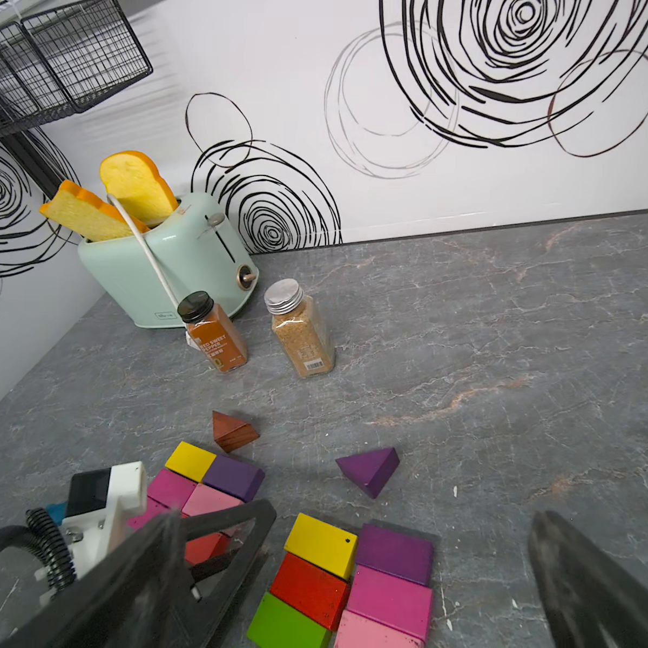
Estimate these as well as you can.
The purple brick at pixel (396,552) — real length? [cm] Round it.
approx. 6 centimeters

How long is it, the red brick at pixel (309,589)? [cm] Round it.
approx. 6 centimeters

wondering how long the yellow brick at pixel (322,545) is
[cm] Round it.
approx. 6 centimeters

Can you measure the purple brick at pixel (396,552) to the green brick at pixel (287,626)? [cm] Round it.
approx. 10 centimeters

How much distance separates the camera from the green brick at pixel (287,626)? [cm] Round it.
approx. 28 centimeters

